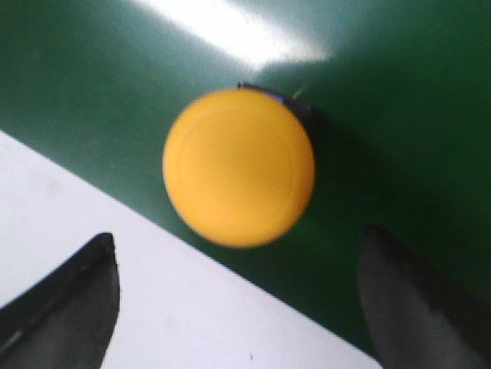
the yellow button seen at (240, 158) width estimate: 4 cm
